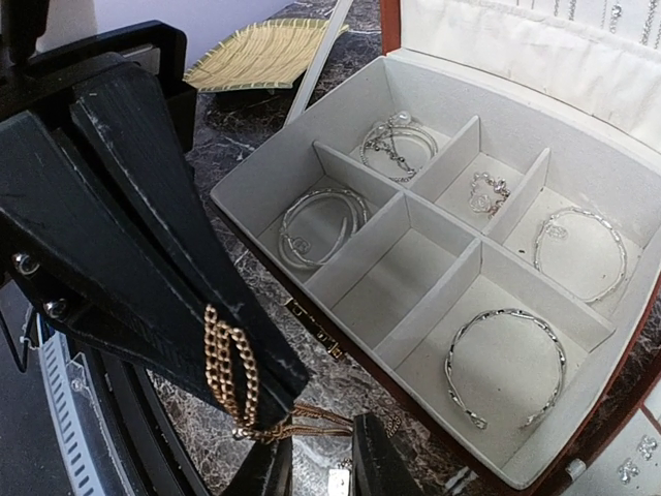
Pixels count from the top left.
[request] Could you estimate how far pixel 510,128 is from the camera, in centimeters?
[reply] 20 centimeters
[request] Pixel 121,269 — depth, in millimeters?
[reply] 52 millimeters
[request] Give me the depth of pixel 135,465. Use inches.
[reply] 8 inches
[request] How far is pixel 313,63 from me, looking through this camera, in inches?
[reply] 8 inches
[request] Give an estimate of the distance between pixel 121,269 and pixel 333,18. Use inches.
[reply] 9 inches
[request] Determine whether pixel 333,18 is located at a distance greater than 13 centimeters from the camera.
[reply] yep
